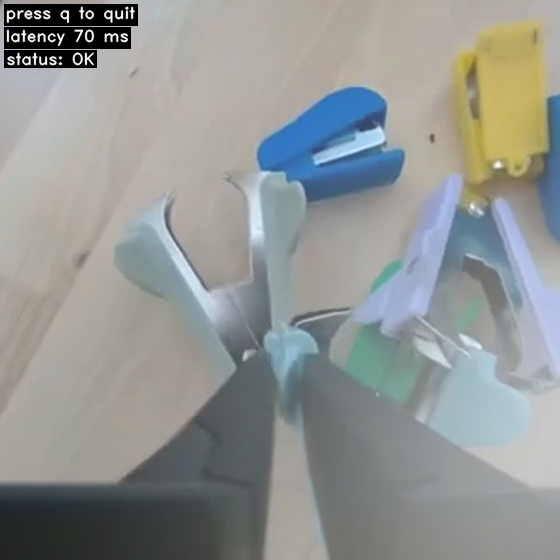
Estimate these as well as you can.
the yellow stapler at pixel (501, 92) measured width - 2.5 centimeters
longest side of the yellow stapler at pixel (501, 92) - 3.8 centimeters
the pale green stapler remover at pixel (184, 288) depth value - 12.9 centimeters
